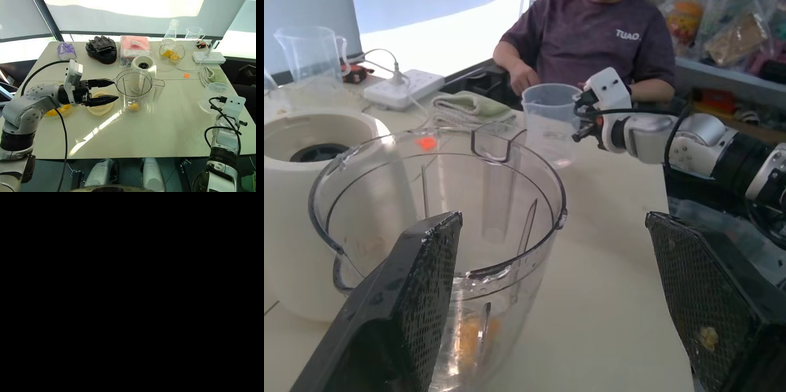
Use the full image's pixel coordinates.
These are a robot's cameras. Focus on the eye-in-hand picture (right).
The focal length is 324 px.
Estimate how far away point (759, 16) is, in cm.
114.7
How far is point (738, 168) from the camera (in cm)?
33.3
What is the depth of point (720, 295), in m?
0.064
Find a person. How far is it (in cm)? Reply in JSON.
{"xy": [590, 41], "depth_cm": 100.4}
